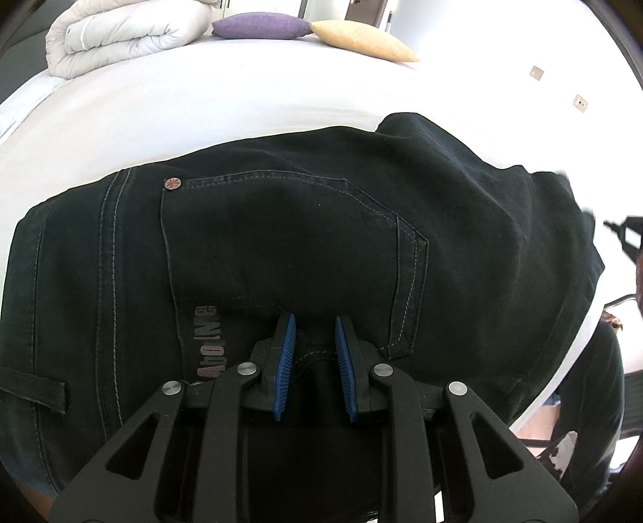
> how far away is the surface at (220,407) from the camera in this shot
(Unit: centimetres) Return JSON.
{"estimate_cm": 6.0}
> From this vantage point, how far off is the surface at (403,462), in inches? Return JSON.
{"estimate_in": 1.7}
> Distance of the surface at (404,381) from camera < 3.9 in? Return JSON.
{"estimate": true}
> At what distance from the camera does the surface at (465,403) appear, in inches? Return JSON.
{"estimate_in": 2.3}
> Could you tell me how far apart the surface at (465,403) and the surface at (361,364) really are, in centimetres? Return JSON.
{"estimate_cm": 3.9}
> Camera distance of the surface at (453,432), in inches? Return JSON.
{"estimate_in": 2.0}
